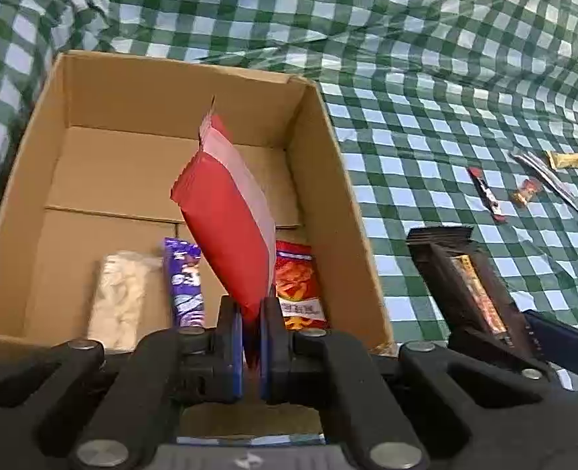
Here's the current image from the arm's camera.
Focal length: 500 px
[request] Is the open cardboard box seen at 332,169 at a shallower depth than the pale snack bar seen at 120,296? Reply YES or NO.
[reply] NO.
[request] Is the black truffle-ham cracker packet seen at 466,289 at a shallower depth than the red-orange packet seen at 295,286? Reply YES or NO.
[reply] YES.
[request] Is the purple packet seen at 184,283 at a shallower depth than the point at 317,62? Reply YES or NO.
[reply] YES.
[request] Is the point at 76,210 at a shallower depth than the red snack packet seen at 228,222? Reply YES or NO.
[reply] NO.
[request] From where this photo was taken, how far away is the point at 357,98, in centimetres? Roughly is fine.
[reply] 76
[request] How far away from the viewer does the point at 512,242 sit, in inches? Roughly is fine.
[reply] 25
